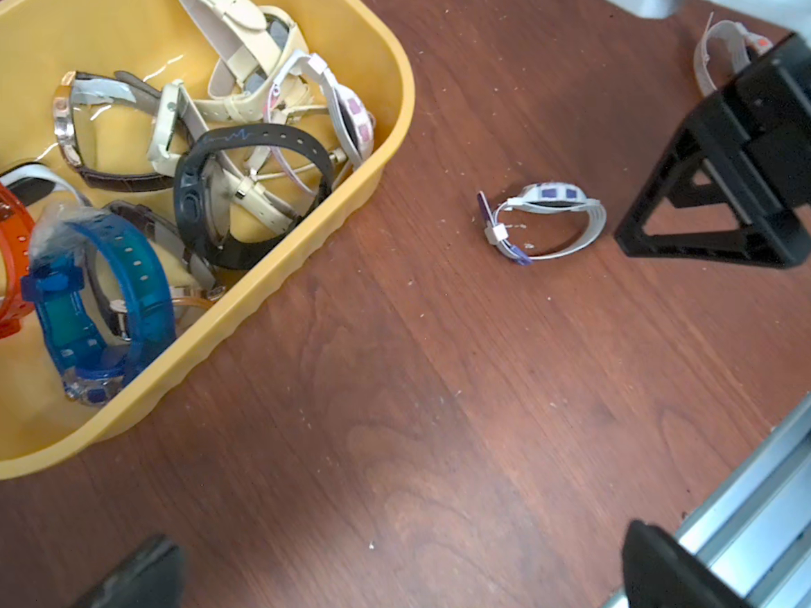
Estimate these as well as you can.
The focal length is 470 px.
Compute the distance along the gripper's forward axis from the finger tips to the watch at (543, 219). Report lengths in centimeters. About 20.1 centimeters, forward only.
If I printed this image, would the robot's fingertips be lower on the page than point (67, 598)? No.
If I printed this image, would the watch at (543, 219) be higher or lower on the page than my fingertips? The watch at (543, 219) is higher in the image.
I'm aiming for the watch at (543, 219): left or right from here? Looks like right.
